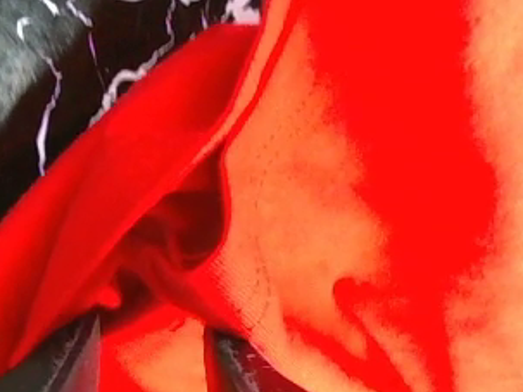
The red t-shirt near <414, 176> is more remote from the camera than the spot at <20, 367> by 4.4 cm.
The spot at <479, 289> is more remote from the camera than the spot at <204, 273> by 3.2 cm.
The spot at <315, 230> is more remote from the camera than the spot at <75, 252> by 3.1 cm.
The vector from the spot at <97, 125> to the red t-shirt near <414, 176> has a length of 6.7 cm.
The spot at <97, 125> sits 13.3 cm from the camera.
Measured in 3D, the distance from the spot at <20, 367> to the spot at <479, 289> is 10.3 cm.
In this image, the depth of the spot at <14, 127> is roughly 12.9 cm.
